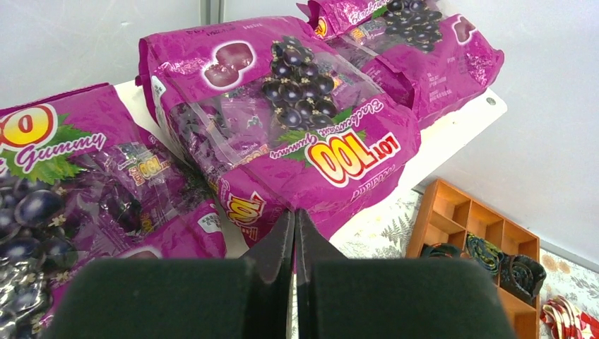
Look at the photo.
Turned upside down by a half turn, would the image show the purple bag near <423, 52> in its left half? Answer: yes
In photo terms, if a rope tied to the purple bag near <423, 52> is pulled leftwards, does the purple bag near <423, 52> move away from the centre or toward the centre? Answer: toward the centre
